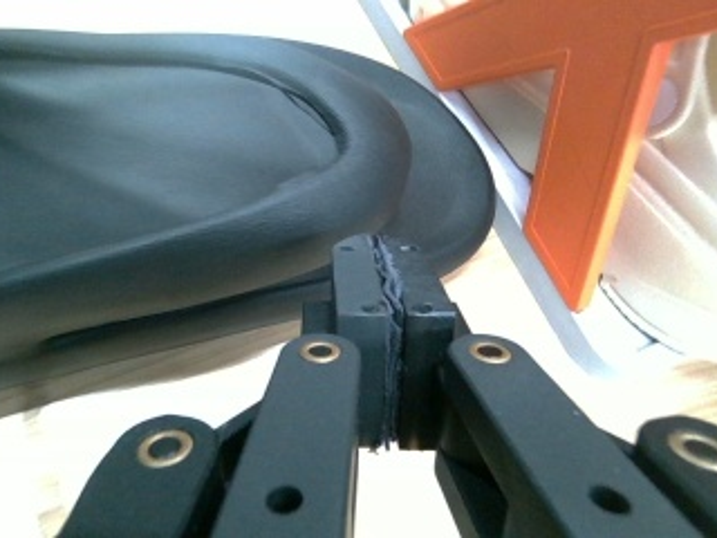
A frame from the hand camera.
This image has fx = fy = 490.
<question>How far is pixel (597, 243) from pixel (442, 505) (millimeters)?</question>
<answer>99</answer>
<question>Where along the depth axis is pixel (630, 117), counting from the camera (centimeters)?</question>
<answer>14.8</answer>
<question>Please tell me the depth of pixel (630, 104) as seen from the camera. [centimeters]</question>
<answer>14.7</answer>
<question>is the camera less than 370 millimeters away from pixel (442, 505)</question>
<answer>Yes.</answer>
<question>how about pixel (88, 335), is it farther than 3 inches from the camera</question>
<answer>Yes.</answer>
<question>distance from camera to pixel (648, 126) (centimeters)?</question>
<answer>16.6</answer>
